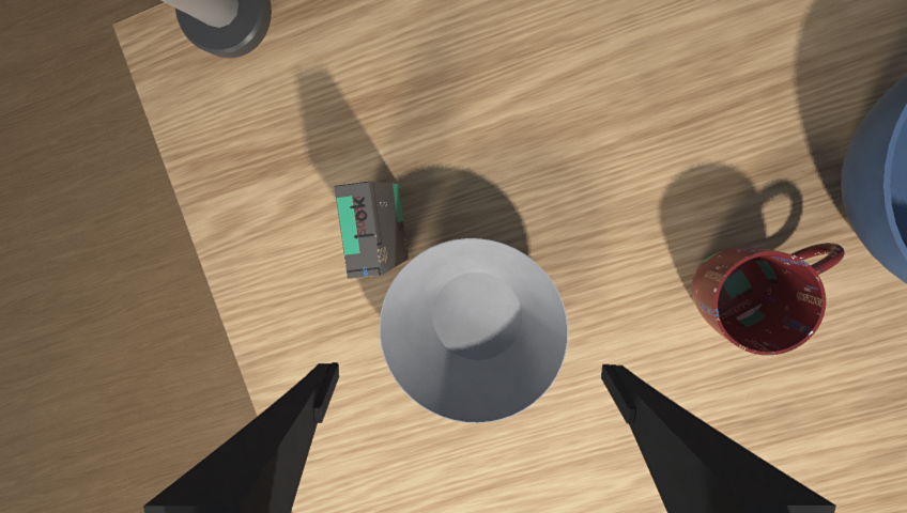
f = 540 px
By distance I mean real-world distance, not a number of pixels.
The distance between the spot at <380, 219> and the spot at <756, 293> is 35.8cm.
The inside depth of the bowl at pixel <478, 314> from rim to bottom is 6.4cm.
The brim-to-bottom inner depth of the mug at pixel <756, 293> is 7.8cm.
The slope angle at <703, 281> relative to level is 86°.
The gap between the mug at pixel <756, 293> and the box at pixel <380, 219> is 26.8cm.
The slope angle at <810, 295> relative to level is 89°.
